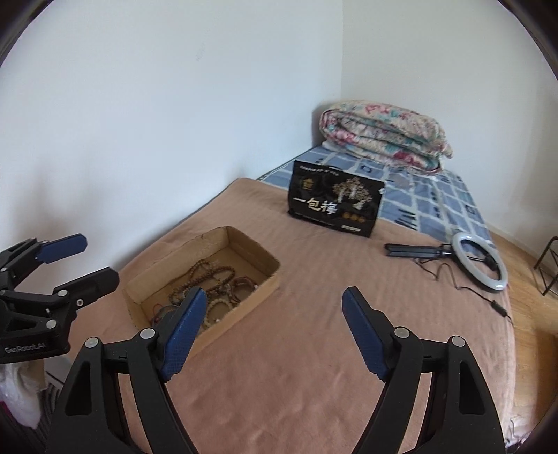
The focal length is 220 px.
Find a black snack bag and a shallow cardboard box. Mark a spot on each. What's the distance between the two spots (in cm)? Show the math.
Black snack bag: at (326, 196), depth ≈ 51.9 cm
Shallow cardboard box: at (223, 244), depth ≈ 46.9 cm
Offset across the image ≈ 26.9 cm
Depth offset = 51.9 - 46.9 = 5.0 cm
Straight-line distance = √(offset across the image² + depth offset²) = √(26.9² + 5.0²) = 27.4 cm
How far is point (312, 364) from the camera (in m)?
0.28
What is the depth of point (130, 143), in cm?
36.3
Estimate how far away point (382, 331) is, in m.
0.07
